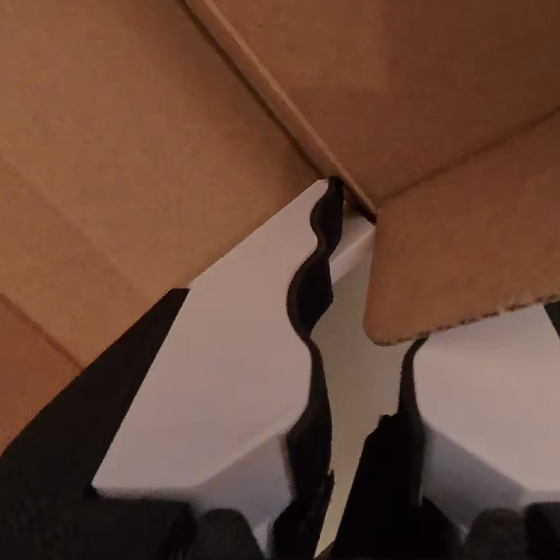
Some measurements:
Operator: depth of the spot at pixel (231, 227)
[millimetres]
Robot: 177 mm
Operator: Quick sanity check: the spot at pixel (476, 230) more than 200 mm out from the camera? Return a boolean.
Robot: false
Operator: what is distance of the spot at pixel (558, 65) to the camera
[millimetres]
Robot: 84 mm
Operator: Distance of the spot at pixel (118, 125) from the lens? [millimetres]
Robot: 167 mm
